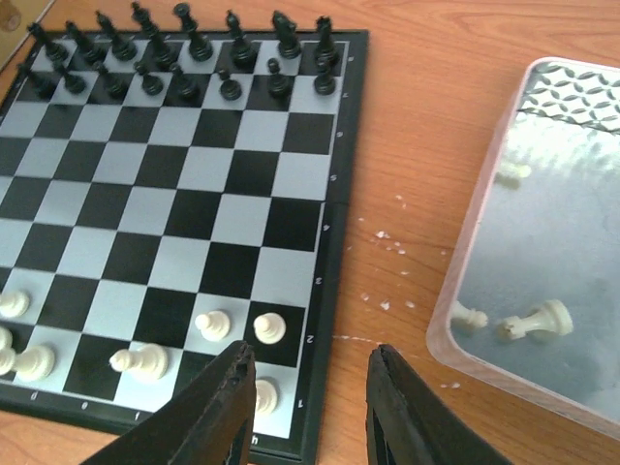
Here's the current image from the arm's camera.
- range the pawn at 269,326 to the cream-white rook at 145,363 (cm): 7
